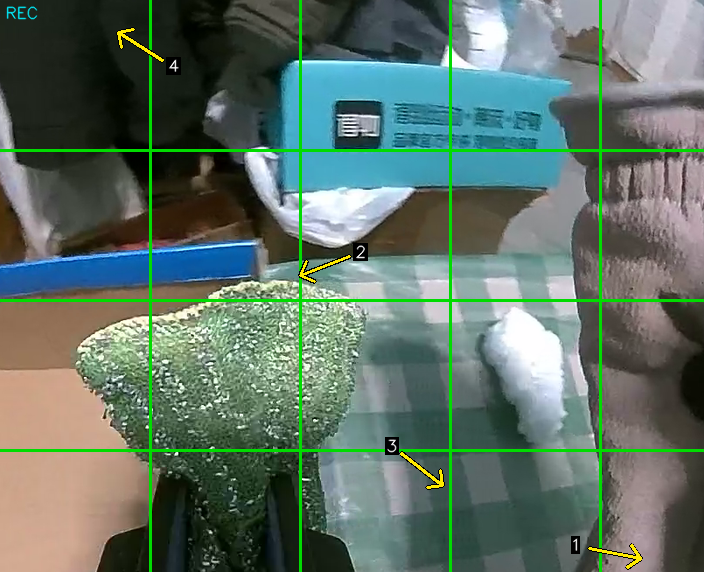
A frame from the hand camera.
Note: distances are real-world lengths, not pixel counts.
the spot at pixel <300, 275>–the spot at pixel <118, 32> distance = 12.9 inches.
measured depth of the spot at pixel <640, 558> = 4.8 inches.
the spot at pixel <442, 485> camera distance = 12.8 inches.
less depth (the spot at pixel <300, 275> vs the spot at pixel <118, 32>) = The spot at pixel <300, 275>.
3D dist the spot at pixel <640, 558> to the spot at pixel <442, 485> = 8.3 inches.
